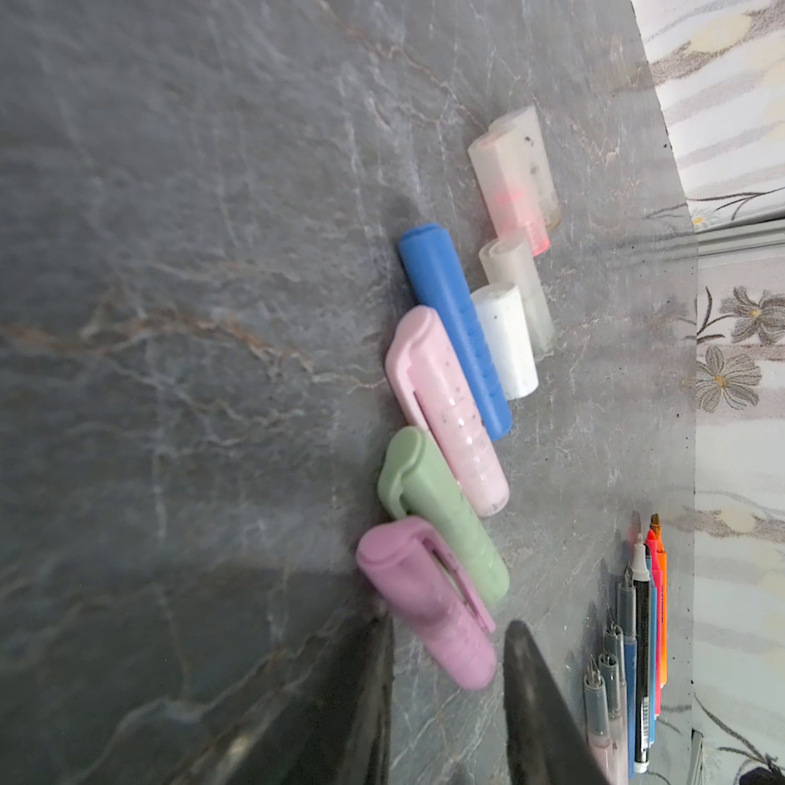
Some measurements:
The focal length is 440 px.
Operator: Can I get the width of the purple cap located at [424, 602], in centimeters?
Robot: Best guess: 1.9 cm.
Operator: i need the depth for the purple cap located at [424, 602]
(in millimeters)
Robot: Looks like 93 mm.
